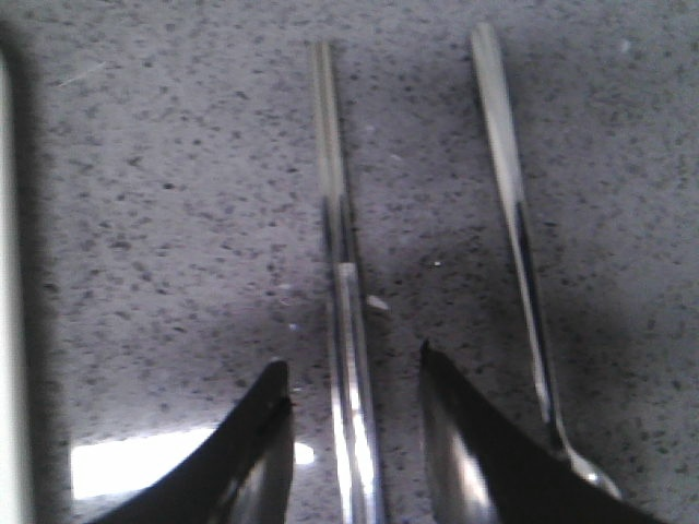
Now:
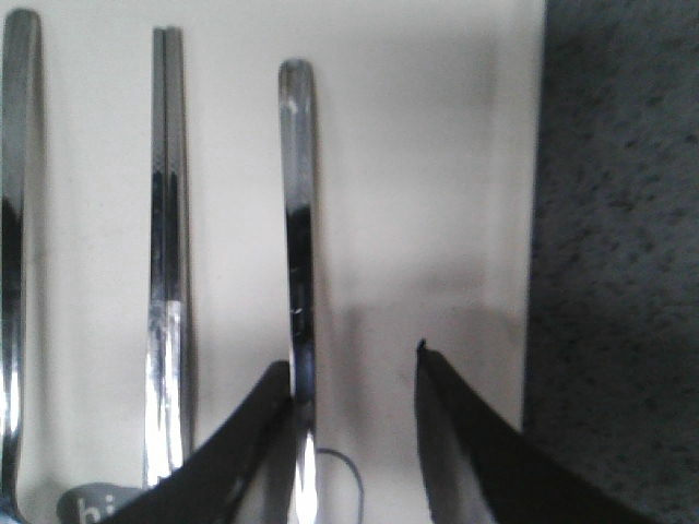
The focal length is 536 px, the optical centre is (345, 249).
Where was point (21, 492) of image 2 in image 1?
out of view
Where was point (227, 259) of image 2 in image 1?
out of view
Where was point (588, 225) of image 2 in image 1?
[91, 265]
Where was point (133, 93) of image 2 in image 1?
out of view
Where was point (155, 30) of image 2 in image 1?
out of view
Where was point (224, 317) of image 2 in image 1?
out of view
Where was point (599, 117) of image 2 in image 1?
[89, 175]
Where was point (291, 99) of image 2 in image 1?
out of view
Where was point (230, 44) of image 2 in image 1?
out of view
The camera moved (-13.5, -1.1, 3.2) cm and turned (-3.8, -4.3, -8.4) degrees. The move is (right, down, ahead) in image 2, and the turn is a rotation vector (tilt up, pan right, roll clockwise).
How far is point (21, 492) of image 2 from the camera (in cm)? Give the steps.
In image 1: out of view, so can't triangulate
Estimated depth ≈ 15.8 cm
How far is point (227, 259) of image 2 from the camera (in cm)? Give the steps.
In image 1: out of view, so can't triangulate
Estimated depth ≈ 15.5 cm
